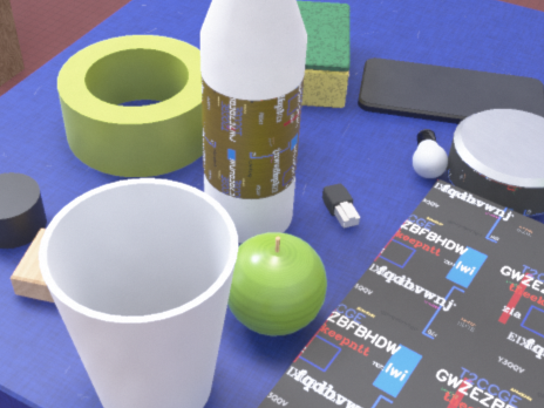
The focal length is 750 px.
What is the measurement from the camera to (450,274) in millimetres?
465

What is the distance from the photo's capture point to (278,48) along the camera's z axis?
40.0 centimetres

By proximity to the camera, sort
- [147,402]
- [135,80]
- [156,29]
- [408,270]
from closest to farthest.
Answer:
[147,402]
[408,270]
[135,80]
[156,29]

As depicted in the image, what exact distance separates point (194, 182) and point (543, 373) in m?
0.260

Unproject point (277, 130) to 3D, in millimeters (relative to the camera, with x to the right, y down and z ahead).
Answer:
(3, -42, 435)

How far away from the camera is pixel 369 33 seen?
695 mm

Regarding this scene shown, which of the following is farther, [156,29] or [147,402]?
[156,29]

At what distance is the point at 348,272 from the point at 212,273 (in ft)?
0.420

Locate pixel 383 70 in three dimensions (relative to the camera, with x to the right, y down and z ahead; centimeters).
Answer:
(9.4, -11.2, 63.5)

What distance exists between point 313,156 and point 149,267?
0.201m

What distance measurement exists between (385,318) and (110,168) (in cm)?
22.5

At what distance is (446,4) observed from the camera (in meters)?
0.740

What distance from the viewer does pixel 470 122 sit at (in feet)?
1.779

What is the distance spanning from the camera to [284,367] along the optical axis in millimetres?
425

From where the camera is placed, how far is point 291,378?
1.329 feet

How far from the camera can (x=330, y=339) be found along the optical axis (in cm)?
42.5

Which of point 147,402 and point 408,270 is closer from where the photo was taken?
point 147,402

